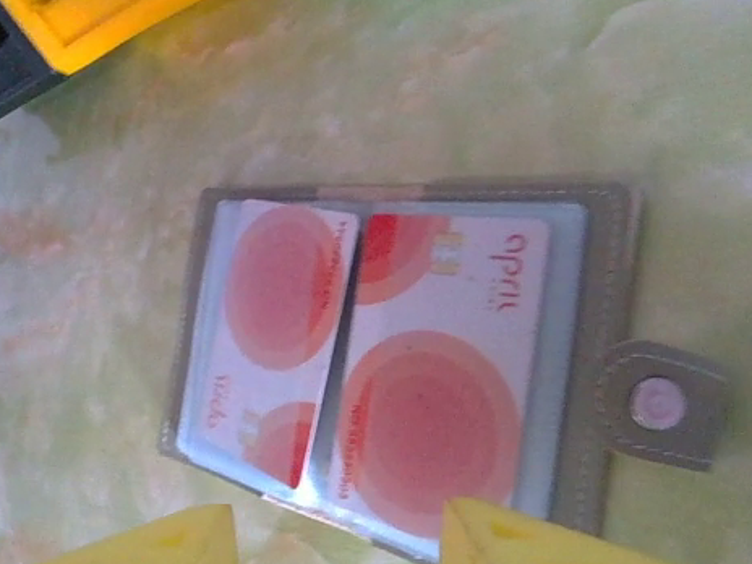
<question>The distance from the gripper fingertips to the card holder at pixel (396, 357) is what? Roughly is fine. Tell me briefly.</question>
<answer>I estimate 86mm.</answer>
